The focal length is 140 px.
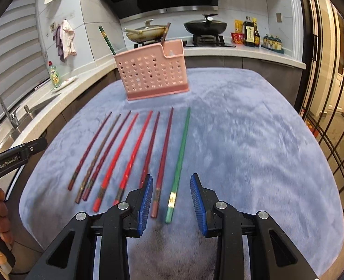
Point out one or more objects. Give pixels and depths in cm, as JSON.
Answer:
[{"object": "blue cloth", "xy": [240, 150], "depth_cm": 20.2}, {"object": "green chopstick", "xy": [179, 164], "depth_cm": 20.3}]

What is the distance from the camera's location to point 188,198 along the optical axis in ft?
0.54

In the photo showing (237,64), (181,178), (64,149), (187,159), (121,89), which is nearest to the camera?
(181,178)

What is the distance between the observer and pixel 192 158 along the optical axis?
0.21 m

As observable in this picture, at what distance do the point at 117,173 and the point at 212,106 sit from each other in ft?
0.78

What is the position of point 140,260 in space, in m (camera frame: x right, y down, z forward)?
(-0.034, 0.132, 0.112)

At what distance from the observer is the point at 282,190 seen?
0.454 ft

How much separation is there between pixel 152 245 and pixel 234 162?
0.15 m

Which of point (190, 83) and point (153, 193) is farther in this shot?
point (190, 83)

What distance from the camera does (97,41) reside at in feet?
2.40

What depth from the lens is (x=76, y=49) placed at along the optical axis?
67.5 centimetres

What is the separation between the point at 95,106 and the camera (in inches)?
16.96

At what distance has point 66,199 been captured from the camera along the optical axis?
0.591 feet

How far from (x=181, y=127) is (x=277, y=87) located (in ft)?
3.01

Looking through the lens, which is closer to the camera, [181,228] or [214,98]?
[181,228]

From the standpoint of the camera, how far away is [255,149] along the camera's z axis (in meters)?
0.20

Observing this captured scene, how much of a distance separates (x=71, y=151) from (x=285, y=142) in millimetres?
446

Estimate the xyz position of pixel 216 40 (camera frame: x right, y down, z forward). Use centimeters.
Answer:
(32.5, -72.7, 82.1)
